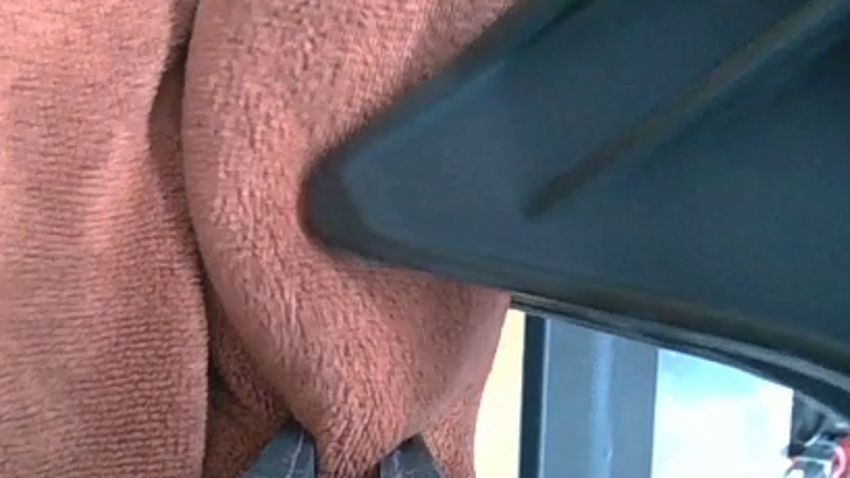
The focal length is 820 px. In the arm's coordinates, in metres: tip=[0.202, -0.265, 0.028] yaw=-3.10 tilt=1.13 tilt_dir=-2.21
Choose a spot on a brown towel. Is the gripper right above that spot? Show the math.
Brown towel: at (28, 300)
Spot straight below the gripper: (256, 422)
Error right in the picture ≈ -0.049 m
Error up in the picture ≈ 0.027 m
Picture right, in the arm's axes = (cos(yaw), sin(yaw)) = (cos(-3.10), sin(-3.10)) = (-0.999, -0.042)
Picture up, in the arm's axes = (-sin(yaw), cos(yaw)) = (0.042, -0.999)
Move = error right · picture right + error up · picture up = -0.049 · (-0.999, -0.042) + 0.027 · (0.042, -0.999) = (0.050, -0.025) m
Target = tip + move = (0.202, -0.265) + (0.050, -0.025) = (0.252, -0.290) m
Length of the move = √(0.050² + (-0.025)²) = 0.056 m
Lined up (within 0.02 m)? 0.056 ≥ 0.02, so no
